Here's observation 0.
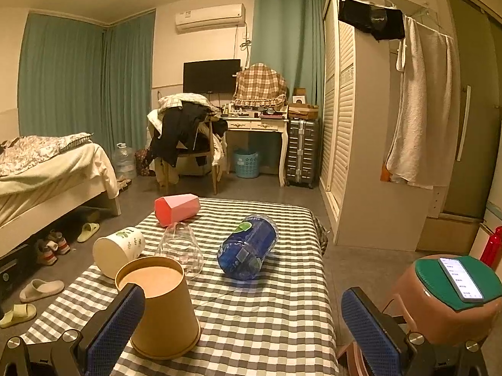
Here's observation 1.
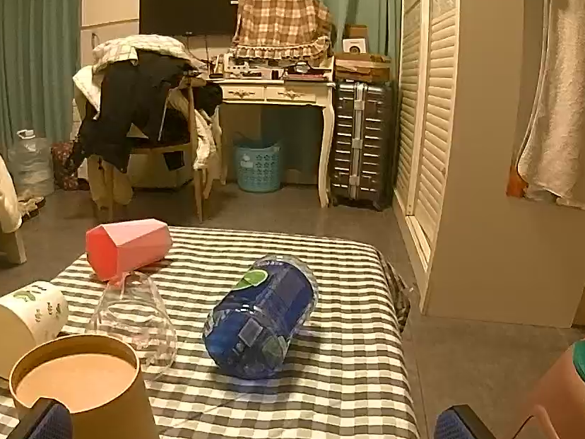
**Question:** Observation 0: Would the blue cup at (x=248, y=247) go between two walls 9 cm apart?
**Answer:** yes

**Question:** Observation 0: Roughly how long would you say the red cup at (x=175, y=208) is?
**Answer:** 10.5 cm

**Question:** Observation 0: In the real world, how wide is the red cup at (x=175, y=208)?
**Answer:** 5.8 cm

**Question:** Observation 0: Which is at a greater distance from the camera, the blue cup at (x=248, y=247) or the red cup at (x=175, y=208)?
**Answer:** the red cup

